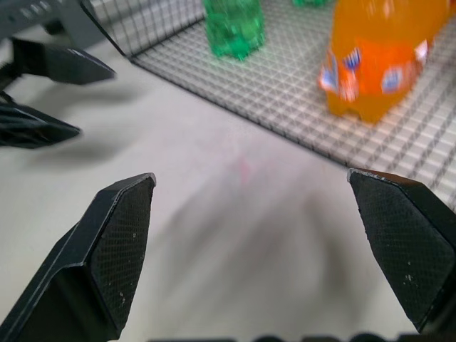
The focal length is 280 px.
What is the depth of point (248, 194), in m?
0.18
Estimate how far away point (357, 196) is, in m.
0.10
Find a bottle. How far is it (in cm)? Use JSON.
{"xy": [235, 21], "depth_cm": 26.8}
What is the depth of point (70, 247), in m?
0.06
